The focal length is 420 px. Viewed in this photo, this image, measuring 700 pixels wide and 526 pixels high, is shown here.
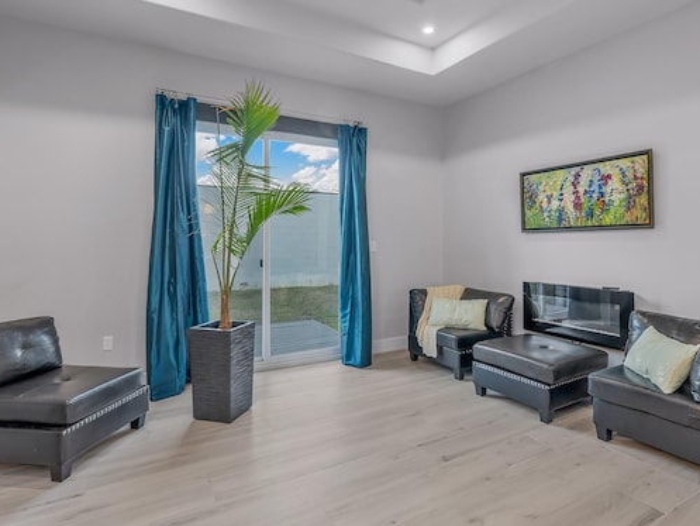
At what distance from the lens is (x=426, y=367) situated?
439cm

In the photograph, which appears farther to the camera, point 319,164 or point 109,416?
point 319,164

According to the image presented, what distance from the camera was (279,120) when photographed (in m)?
4.39

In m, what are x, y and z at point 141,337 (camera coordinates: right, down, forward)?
(-1.82, 0.65, 3.81)

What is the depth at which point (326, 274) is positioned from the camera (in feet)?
15.7

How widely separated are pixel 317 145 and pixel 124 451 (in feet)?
10.9

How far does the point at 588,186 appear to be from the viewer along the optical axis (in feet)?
12.0

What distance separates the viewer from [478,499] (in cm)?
214

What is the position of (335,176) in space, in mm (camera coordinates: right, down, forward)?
(-151, -984, 4798)

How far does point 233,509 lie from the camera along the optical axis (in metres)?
2.13

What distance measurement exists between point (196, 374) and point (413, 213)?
312 cm

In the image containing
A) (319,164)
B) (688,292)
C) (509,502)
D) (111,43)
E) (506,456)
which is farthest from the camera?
(319,164)

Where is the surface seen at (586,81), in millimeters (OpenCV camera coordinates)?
(2139, -1641, 3665)

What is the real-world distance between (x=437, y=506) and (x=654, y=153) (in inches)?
121

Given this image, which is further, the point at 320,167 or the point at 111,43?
the point at 320,167

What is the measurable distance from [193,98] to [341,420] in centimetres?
305

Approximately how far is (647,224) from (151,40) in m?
4.37

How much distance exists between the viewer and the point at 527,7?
3270 millimetres

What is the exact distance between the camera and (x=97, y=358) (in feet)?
12.0

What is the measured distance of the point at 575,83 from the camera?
12.3 feet

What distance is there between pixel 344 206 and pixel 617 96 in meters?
2.72

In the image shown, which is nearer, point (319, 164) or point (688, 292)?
point (688, 292)

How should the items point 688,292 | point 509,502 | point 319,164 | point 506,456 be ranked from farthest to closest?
1. point 319,164
2. point 688,292
3. point 506,456
4. point 509,502
